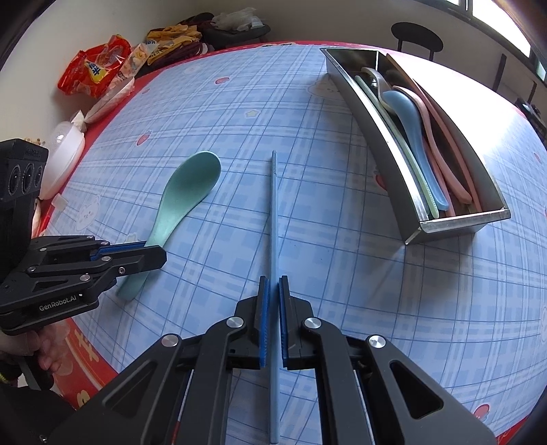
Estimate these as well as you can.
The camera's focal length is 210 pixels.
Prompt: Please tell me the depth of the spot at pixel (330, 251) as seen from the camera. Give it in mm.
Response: 135 mm

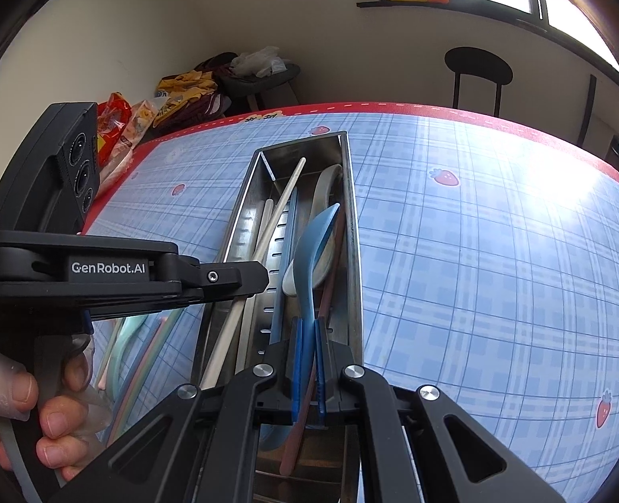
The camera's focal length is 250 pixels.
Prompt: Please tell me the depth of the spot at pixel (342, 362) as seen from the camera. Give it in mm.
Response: 85 mm

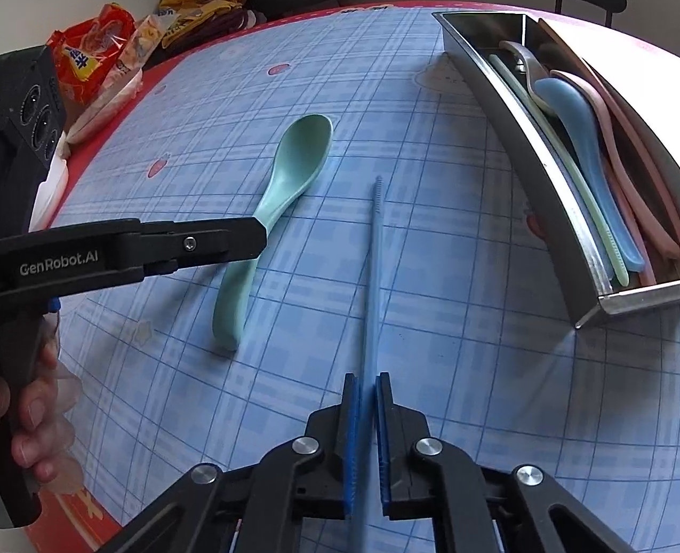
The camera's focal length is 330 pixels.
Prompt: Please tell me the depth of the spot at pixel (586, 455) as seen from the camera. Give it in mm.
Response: 88 mm

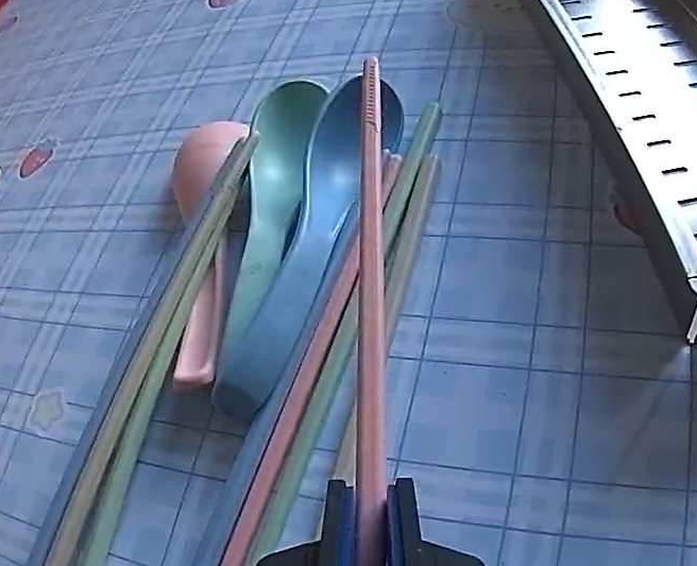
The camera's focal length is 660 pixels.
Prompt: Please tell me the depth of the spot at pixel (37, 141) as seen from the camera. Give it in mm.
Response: 361 mm

